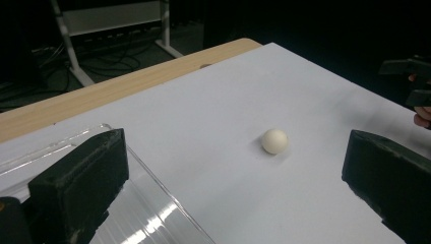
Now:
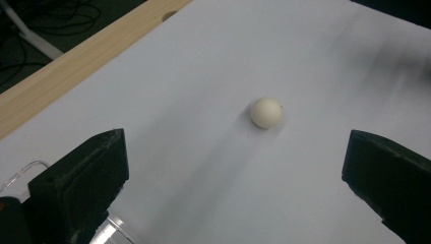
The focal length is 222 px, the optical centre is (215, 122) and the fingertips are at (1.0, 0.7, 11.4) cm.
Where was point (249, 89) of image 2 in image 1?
[262, 125]
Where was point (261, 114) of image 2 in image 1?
[271, 140]
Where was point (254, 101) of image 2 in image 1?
[265, 131]
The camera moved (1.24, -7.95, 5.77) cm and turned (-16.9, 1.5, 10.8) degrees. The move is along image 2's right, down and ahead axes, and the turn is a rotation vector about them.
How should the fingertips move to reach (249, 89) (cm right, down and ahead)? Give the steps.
In image 1: (262, 125)
Lens distortion: small
With the camera's turn undone = (262, 125) rotated by (16.9, -1.5, -10.8) degrees = (251, 49)
Disparity in y = 49 − 89 = -40 px
Pixels from centre = 49 − 122 = -73 px
Depth = (focal length × move down − pixels from centre × move ahead) ÷ disparity = (222 × (-7.95) − (-73) × 5.77) ÷ (-40) = (-1764.9 − (-421.21)) ÷ (-40) = -1343.69 ÷ (-40) = 33.6 cm
Right of the camera = (x − centre x) × depth ÷ focal length = (249 − 215) × 33.6 ÷ 222 = 5.1 cm
Down from the camera = (y − centre y) × depth ÷ focal length = (89 − 122) × 33.6 ÷ 222 = -5.0 cm
Offset = (right, down, depth) − fingertips = (5.1, -5.0, 33.6) − (1.0, 0.7, 11.4) = (4.1, -5.7, 22.2) cm
Between the fingers? no
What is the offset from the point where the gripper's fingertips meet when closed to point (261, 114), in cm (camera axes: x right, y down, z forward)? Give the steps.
In image 1: (271, 140)
Lens distortion: small
With the camera's turn undone = (271, 140) rotated by (16.9, -1.5, -10.8) degrees = (262, 64)
Disparity in y = 64 − 114 = -50 px
Pixels from centre = 64 − 122 = -58 px
Depth = (focal length × move down − pixels from centre × move ahead) ÷ disparity = (222 × (-7.95) − (-58) × 5.77) ÷ (-50) = (-1764.9 − (-334.66)) ÷ (-50) = -1430.24 ÷ (-50) = 28.6 cm
Right of the camera = (x − centre x) × depth ÷ focal length = (261 − 215) × 28.6 ÷ 222 = 5.9 cm
Down from the camera = (y − centre y) × depth ÷ focal length = (114 − 122) × 28.6 ÷ 222 = -1.0 cm
Offset = (right, down, depth) − fingertips = (5.9, -1.0, 28.6) − (1.0, 0.7, 11.4) = (4.9, -1.7, 17.2) cm
Between the fingers? no
